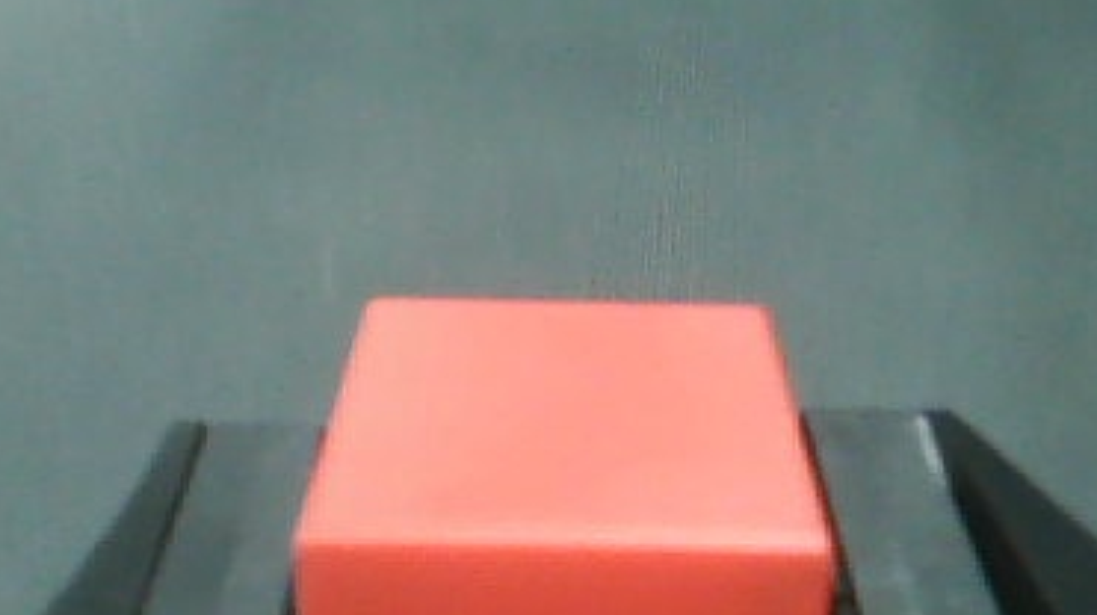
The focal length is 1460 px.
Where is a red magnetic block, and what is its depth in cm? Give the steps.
Location: (566, 548)
Edges: (300, 586), (829, 586)
Apparent span = 829 − 300 = 529 px
True span ≈ 3.3 cm
Depth = focal length × true span / apparent span = 1460 × 3.3 / 529 = 9.1 cm
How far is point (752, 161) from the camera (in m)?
0.511
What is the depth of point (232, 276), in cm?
44.8
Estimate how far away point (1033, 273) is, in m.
0.467
